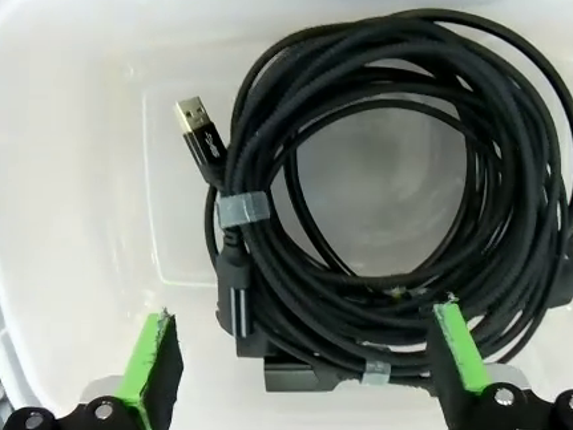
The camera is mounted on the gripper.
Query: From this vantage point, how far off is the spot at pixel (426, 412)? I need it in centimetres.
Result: 21.1 cm
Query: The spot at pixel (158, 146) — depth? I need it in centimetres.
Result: 26.0 cm
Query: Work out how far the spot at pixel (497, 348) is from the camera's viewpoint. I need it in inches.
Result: 7.8 in
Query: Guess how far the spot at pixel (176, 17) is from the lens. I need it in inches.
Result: 8.2 in
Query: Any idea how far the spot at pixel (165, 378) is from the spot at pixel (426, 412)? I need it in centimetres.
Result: 14.1 cm
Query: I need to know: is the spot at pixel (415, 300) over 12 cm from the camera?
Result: Yep
